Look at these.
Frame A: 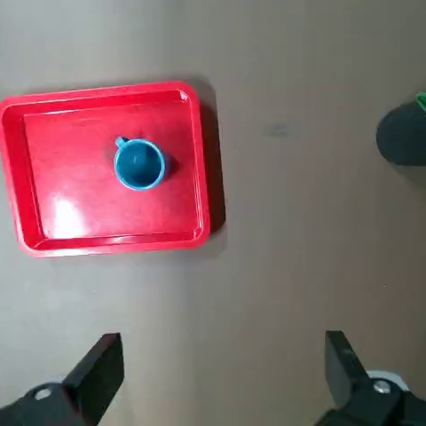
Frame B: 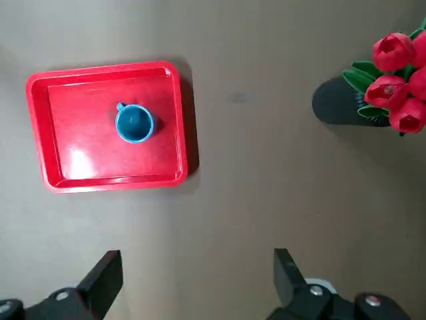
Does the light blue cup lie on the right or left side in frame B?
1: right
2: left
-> 2
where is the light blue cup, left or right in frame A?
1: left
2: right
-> 1
